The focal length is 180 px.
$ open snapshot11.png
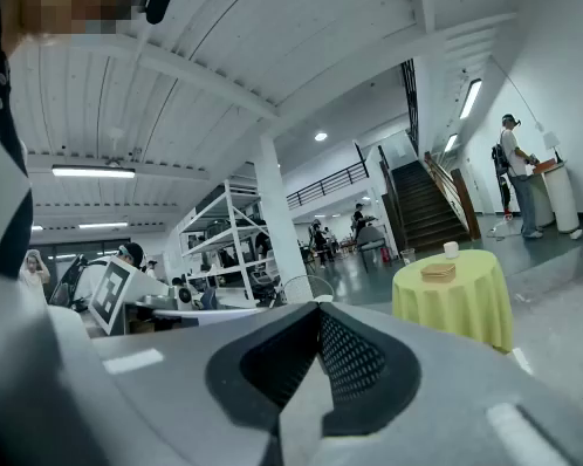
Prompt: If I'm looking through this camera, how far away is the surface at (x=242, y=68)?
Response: 1.33 metres

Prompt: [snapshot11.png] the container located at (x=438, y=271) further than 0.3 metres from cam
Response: yep

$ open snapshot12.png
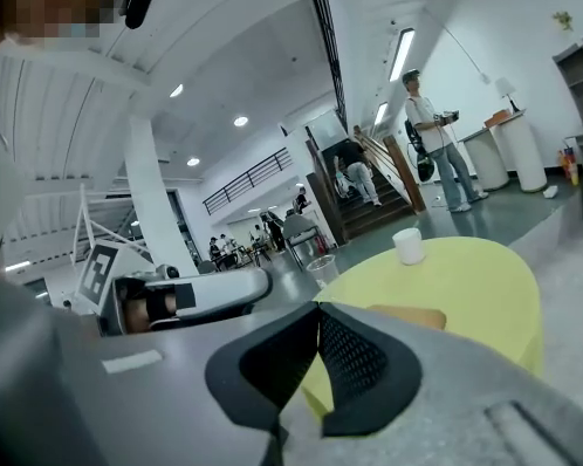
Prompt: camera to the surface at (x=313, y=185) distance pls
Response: 2.70 metres

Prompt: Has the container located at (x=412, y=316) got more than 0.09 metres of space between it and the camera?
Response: yep

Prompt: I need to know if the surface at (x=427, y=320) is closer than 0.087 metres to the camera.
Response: nope

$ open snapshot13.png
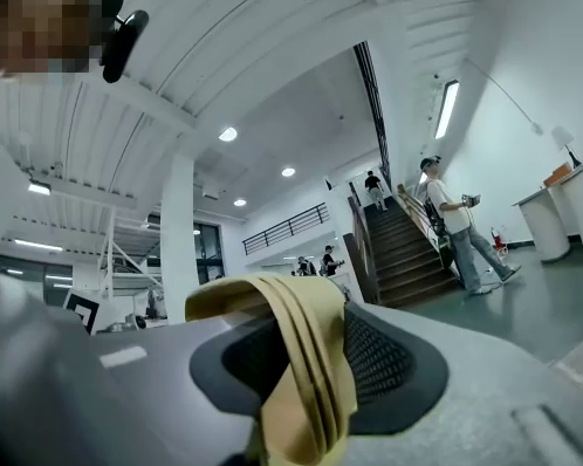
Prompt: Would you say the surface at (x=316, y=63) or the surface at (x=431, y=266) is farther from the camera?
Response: the surface at (x=431, y=266)

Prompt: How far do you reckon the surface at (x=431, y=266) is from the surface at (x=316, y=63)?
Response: 3.02 metres

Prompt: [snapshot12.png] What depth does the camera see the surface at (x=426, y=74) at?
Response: 1.67 metres

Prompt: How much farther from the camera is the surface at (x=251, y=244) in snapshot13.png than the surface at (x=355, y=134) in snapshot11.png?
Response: 2.14 metres

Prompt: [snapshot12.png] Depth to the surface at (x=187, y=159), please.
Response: 7.03 metres

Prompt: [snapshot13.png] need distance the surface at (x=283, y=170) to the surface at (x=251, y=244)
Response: 3.86 metres

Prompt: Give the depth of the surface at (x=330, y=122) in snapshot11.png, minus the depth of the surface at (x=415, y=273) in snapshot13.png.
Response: 4.00 metres

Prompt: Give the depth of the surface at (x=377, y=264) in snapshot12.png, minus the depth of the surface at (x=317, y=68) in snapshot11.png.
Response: -0.86 metres

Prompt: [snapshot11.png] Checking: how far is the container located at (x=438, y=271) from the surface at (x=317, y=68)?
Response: 2.18 metres

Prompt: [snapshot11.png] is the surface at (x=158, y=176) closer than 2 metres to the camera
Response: nope

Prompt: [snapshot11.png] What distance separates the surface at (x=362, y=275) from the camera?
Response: 2.90 metres

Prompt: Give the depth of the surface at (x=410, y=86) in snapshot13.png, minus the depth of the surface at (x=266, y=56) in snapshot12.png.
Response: -2.41 metres

